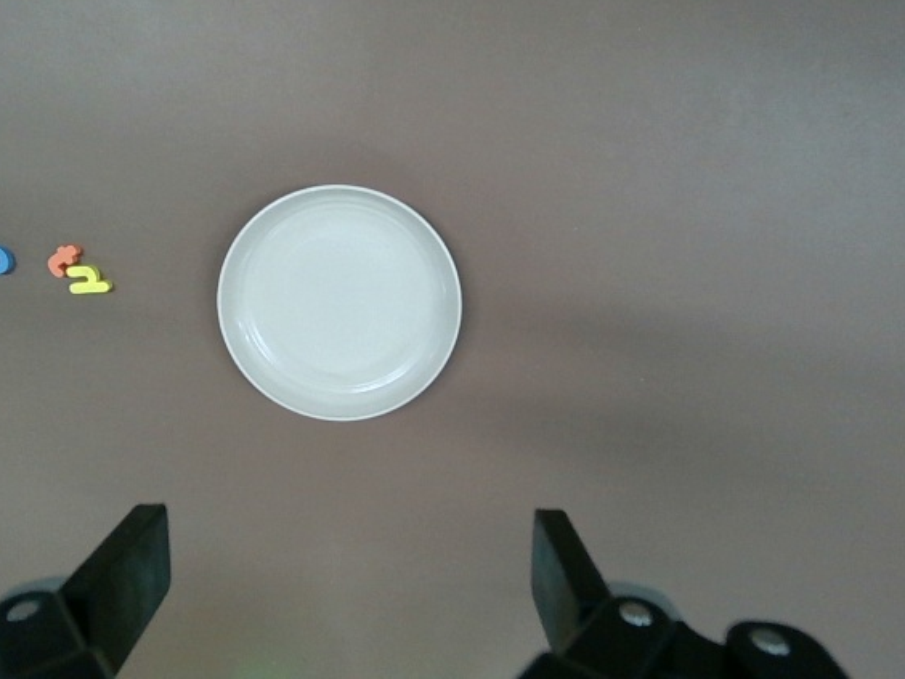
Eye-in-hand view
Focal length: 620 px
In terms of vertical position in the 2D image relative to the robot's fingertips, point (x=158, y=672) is further down.
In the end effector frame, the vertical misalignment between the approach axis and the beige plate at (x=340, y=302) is 0.5 in up.
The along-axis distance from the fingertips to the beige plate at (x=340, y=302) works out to 14.4 in.
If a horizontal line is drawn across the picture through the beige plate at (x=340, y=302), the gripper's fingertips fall below it.
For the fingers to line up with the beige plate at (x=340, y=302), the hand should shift 1.3 in to the left.
